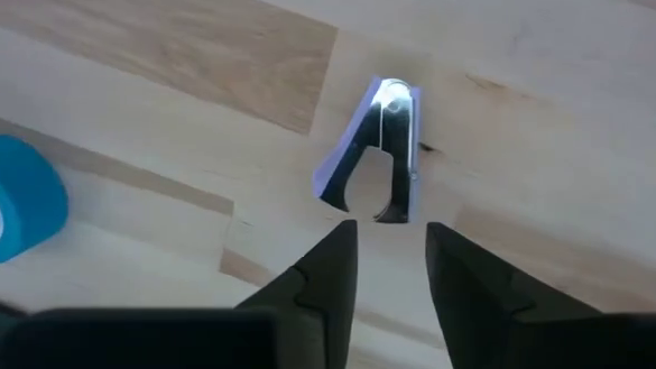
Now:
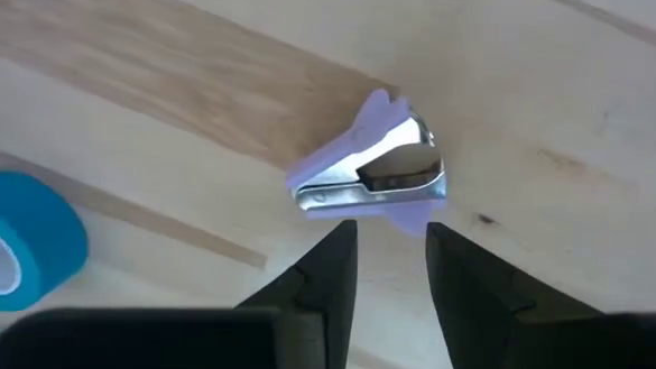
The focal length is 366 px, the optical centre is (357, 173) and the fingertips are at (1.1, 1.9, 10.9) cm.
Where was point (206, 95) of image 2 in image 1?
[171, 47]
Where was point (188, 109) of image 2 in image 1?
[157, 61]
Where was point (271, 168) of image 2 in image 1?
[236, 113]
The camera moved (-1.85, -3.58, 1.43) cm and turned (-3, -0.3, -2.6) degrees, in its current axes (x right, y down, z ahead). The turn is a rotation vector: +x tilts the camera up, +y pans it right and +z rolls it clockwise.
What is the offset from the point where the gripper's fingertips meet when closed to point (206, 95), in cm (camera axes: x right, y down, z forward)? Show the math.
Same point in image 1: (171, 47)
Lens distortion: small
With the camera's turn undone = (171, 47) rotated by (3, 0.3, 2.6) degrees = (176, 17)
Disparity in y = 17 - 95 = -78 px
Pixels from centre = 17 - 173 = -156 px
Depth = (focal length · move down - pixels from centre · move ahead) / disparity = (366 · (-3.58) - (-156) · 1.43) / (-78) = (-1310.28 - (-223.08)) / (-78) = -1087.2 / (-78) = 13.9 cm
Right of the camera = (x - centre x) · depth / focal length = (206 - 357) · 13.9 / 366 = -5.7 cm
Down from the camera = (y - centre y) · depth / focal length = (95 - 173) · 13.9 / 366 = -3.0 cm
Offset = (right, down, depth) - fingertips = (-5.7, -3.0, 13.9) - (1.1, 1.9, 10.9) = (-6.8, -4.9, 3.0) cm
Would closing now pinch that exact spot? no
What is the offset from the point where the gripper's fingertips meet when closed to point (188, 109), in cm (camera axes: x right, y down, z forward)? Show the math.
Same point in image 1: (157, 61)
Lens distortion: small
With the camera's turn undone = (157, 61) rotated by (3, 0.3, 2.6) degrees = (162, 31)
Disparity in y = 31 - 109 = -78 px
Pixels from centre = 31 - 173 = -142 px
Depth = (focal length · move down - pixels from centre · move ahead) / disparity = (366 · (-3.58) - (-142) · 1.43) / (-78) = (-1310.28 - (-203.06)) / (-78) = -1107.22 / (-78) = 14.2 cm
Right of the camera = (x - centre x) · depth / focal length = (188 - 357) · 14.2 / 366 = -6.6 cm
Down from the camera = (y - centre y) · depth / focal length = (109 - 173) · 14.2 / 366 = -2.5 cm
Offset = (right, down, depth) - fingertips = (-6.6, -2.5, 14.2) - (1.1, 1.9, 10.9) = (-7.7, -4.4, 3.3) cm
Would closing now pinch that exact spot? no
